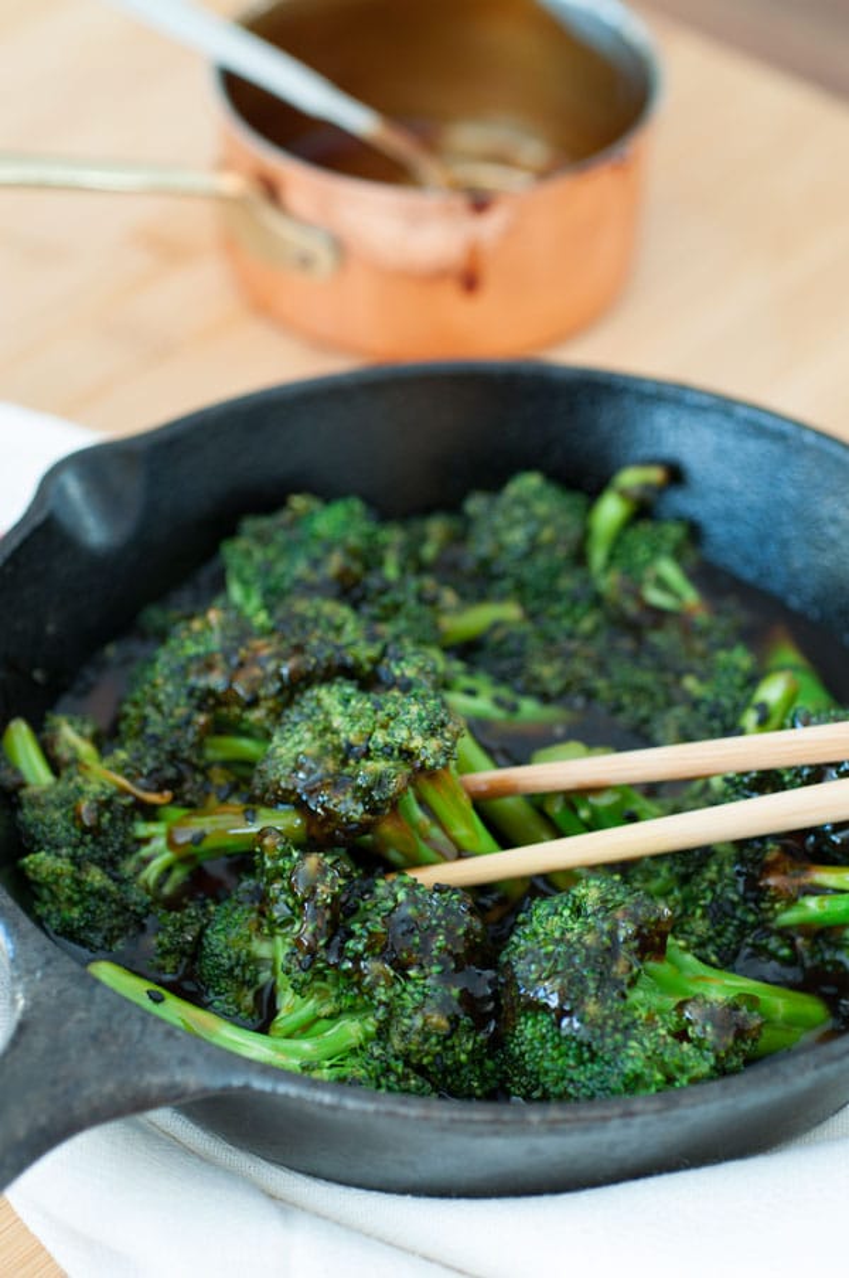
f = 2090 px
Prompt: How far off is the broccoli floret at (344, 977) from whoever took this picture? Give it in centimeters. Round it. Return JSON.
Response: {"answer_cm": 46}

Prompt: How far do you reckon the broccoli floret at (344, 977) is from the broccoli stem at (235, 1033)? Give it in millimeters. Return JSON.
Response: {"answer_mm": 27}

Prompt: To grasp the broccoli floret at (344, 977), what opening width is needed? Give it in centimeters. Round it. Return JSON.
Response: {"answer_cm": 4}

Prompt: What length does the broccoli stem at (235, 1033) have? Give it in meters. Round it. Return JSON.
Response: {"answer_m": 0.06}

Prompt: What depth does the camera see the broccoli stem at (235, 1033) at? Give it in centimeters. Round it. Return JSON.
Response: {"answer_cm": 46}

